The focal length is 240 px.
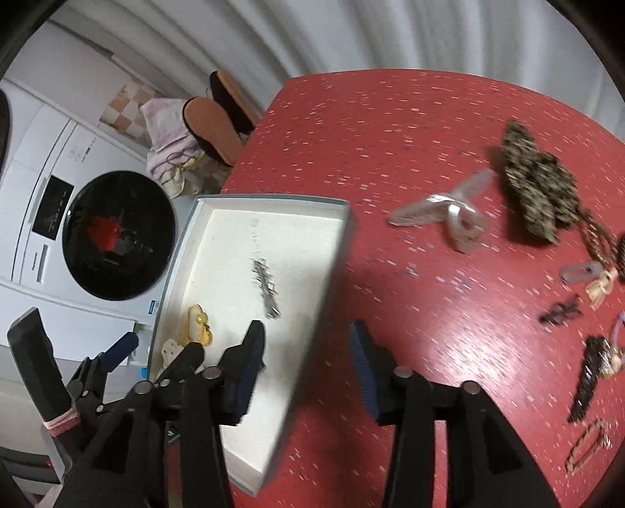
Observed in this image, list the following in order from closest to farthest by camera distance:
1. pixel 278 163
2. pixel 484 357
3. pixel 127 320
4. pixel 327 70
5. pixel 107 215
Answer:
pixel 484 357 < pixel 278 163 < pixel 327 70 < pixel 107 215 < pixel 127 320

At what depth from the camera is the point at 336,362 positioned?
19.0 cm

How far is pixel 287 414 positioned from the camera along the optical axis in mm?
164

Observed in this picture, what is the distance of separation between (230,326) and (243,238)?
0.100 meters

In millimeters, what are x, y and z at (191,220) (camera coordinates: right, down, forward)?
(-148, -61, 283)

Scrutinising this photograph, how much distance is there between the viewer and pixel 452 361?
149 mm

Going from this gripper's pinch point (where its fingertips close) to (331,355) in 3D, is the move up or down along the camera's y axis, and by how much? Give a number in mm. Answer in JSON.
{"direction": "down", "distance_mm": 38}

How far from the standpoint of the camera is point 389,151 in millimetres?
220

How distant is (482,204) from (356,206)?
0.395 feet

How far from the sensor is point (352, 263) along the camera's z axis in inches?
8.17

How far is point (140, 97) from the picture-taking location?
542 mm

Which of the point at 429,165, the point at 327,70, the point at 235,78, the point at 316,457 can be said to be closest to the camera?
the point at 316,457

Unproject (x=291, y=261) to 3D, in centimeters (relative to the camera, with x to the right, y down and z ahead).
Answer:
(-1.3, -0.6, 23.0)

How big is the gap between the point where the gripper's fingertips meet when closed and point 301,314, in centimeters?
8.3

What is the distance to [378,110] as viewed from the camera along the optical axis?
241 millimetres

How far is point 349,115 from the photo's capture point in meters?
0.258

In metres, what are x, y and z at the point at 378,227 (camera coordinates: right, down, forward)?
(0.065, -0.036, 0.206)

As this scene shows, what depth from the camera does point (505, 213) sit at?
15.3 cm

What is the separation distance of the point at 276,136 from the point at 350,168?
137 mm

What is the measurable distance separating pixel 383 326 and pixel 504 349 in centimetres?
10.6

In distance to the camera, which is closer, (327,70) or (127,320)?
(327,70)

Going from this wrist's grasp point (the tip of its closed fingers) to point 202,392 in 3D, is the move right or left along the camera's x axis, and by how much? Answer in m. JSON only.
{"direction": "left", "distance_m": 0.035}

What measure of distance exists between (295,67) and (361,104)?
40.7 centimetres

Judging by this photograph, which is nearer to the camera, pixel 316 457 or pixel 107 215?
pixel 316 457

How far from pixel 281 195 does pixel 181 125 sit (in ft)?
1.902

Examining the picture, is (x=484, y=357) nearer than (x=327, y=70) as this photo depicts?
Yes

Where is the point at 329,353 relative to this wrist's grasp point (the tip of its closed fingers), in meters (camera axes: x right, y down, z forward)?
(0.019, 0.037, 0.066)
